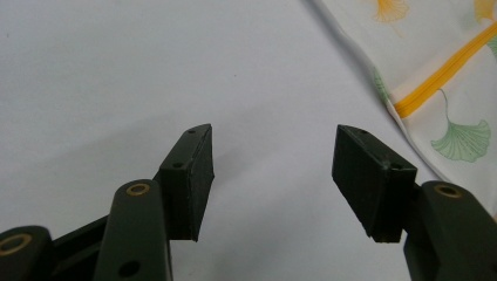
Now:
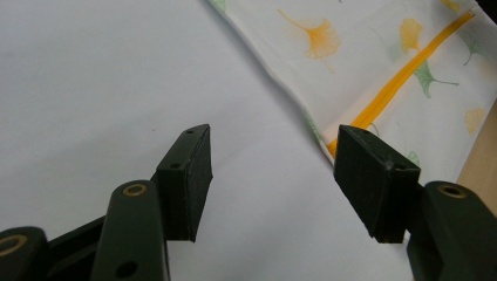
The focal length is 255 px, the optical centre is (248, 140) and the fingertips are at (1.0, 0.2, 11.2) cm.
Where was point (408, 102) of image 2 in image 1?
[479, 72]
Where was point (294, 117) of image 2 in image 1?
[360, 76]
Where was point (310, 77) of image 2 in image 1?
[378, 39]
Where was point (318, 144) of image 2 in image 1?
[384, 104]
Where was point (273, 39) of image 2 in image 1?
[342, 0]
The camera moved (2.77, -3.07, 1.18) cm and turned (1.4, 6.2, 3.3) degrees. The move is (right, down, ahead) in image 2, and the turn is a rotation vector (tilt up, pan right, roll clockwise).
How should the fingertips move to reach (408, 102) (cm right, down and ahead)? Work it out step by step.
Same point in image 1: (479, 72)
Lens distortion: small
With the camera's turn undone = (479, 72) rotated by (-1.4, -6.2, -3.3) degrees = (428, 73)
Shift in y = 73 - 102 = -29 px
Pixels from centre = 73 - 140 = -67 px
Depth = (focal length × move down - pixels from centre × move ahead) / shift = (255 × (-3.07) - (-67) × 1.18) / (-29) = (-782.85 - (-79.06)) / (-29) = -703.79 / (-29) = 24.3 cm
Right of the camera ≈ 15.4 cm
Down from the camera ≈ -3.7 cm
From the fingertips = (right, down, depth) - fingertips = (15.4, -3.7, 24.3) - (1.0, 0.2, 11.2) = (14.4, -3.9, 13.1) cm
If I closed now, would that point be between the fingertips? no
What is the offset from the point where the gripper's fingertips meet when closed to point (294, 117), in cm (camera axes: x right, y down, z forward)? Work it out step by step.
Same point in image 1: (360, 76)
Lens distortion: small
With the camera's turn undone = (360, 76) rotated by (-1.4, -6.2, -3.3) degrees = (324, 80)
Shift in y = 80 - 117 = -37 px
Pixels from centre = 80 - 140 = -60 px
Depth = (focal length × move down - pixels from centre × move ahead) / shift = (255 × (-3.07) - (-60) × 1.18) / (-37) = (-782.85 - (-70.8)) / (-37) = -712.05 / (-37) = 19.2 cm
Right of the camera = (x - centre x) × depth / focal length = (294 - 248) × 19.2 / 255 = 3.5 cm
Down from the camera = (y - centre y) × depth / focal length = (117 - 140) × 19.2 / 255 = -1.7 cm
From the fingertips = (right, down, depth) - fingertips = (3.5, -1.7, 19.2) - (1.0, 0.2, 11.2) = (2.5, -1.9, 8.0) cm
If I closed now, would that point be between the fingertips? no
